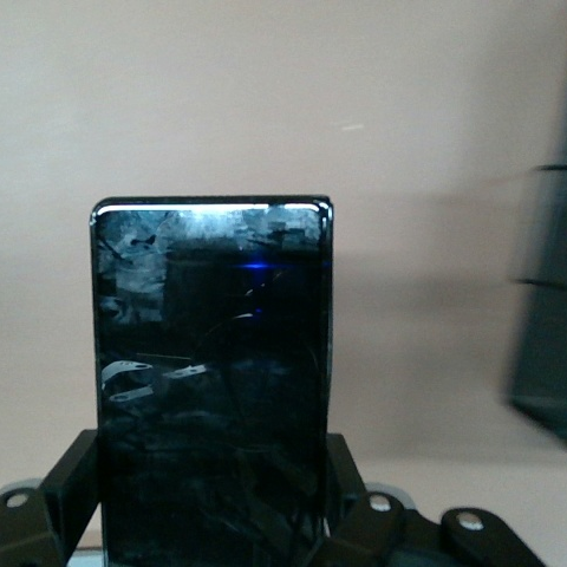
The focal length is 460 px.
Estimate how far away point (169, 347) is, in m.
0.134
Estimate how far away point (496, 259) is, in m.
0.354
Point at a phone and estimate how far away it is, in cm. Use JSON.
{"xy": [213, 286], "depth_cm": 13.1}
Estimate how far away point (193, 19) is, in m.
0.310
